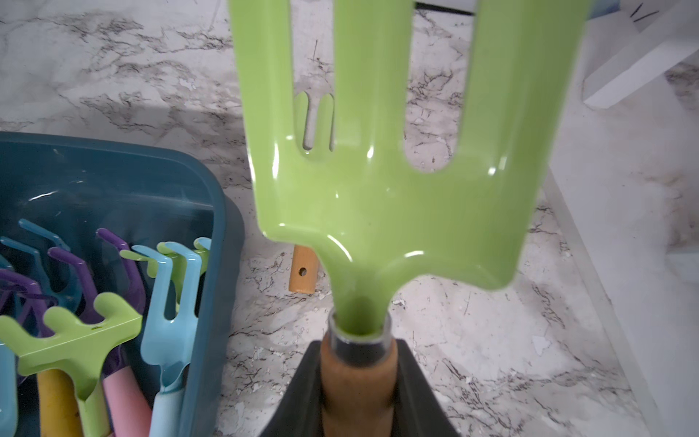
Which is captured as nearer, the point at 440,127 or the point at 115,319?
the point at 115,319

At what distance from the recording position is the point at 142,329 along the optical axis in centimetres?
21.6

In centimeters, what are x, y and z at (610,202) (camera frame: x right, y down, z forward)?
(23.8, -1.2, 22.4)

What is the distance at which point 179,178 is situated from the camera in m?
0.192

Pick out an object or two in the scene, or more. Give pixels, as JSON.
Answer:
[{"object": "hand rake", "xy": [381, 189]}]

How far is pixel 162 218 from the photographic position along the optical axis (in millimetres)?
229

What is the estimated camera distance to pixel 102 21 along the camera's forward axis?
0.905 ft

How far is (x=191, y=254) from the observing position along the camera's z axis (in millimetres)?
202

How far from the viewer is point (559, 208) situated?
0.231 metres

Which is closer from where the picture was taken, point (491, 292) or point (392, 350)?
point (392, 350)

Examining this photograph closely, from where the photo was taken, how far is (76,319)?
18.1cm

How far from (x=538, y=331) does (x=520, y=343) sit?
0.066ft

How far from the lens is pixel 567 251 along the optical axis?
230mm

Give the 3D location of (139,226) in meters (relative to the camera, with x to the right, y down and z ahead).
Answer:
(-0.198, 0.009, 0.228)

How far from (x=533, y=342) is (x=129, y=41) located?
0.501 metres

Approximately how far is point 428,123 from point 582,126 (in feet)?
0.481

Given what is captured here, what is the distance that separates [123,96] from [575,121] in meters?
0.463
